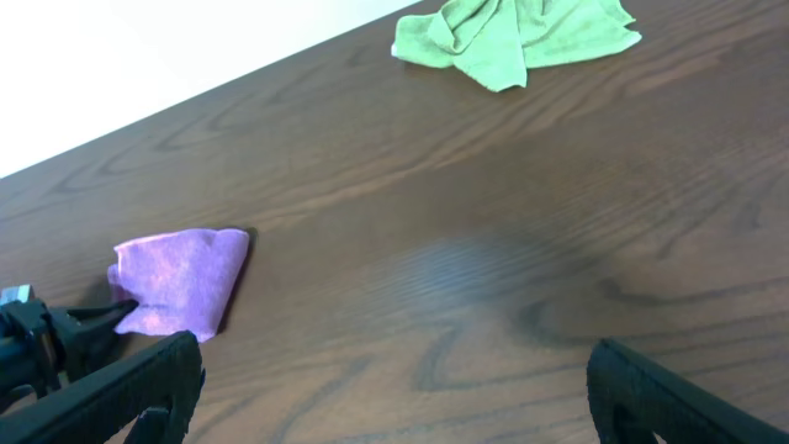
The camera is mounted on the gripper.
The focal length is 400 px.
Quick one: depth of the purple cloth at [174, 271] (cm)?
42.2 cm
Side offset from my fingertips to the purple cloth (cm)?
23.2 cm left
